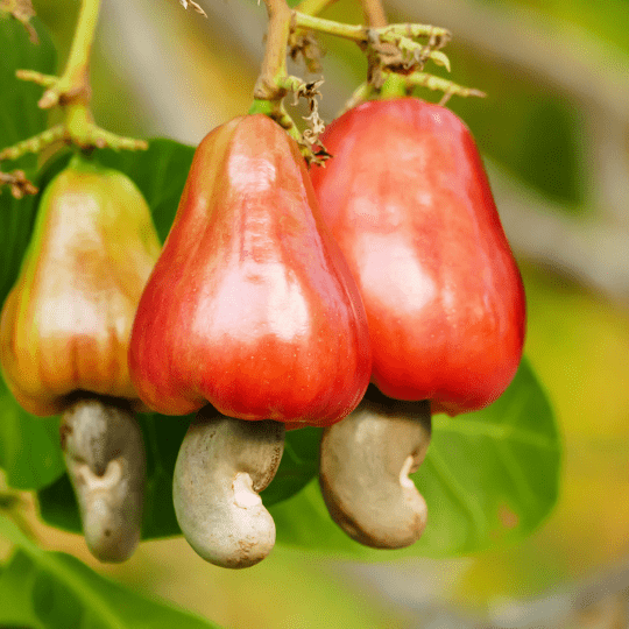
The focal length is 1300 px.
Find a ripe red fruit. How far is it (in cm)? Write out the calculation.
Location: (423, 252)
Opposite edges: (376, 103), (474, 408)
Apparent size = √((474 − 376)² + (408 − 103)²) = 320 px
True size ≈ 7.2 cm
Distance from the camera = focal length × true size / apparent size = 1300 × 7.2 / 320 = 29.2 cm
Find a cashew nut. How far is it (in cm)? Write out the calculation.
Location: (106, 474)
Opposite edges: (94, 397), (118, 560)
Apparent size = √((118 − 94)² + (560 − 397)²) = 165 px
True size ≈ 3.9 cm
Distance from the camera = focal length × true size / apparent size = 1300 × 3.9 / 165 = 30.7 cm
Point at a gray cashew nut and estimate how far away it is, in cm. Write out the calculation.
Location: (227, 487)
Opposite edges: (225, 566), (230, 417)
Apparent size = √((230 − 225)² + (566 − 417)²) = 149 px
True size ≈ 3.2 cm
Distance from the camera = focal length × true size / apparent size = 1300 × 3.2 / 149 = 27.9 cm
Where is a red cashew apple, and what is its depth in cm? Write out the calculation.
Location: (245, 332)
Opposite edges: (231, 566), (262, 115)
Apparent size = √((262 − 231)² + (566 − 115)²) = 452 px
True size ≈ 9.4 cm
Distance from the camera = focal length × true size / apparent size = 1300 × 9.4 / 452 = 27.0 cm
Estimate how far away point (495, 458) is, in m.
0.450
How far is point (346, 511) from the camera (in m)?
0.296
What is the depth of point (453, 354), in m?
0.289
